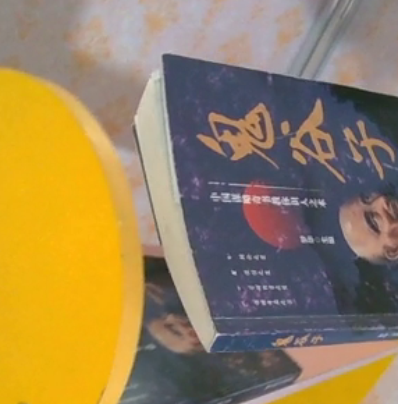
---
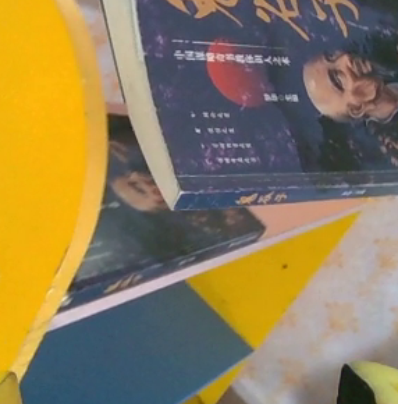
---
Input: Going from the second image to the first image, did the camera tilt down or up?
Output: Up
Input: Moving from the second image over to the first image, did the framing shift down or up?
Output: Up
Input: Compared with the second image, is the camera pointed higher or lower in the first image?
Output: Higher
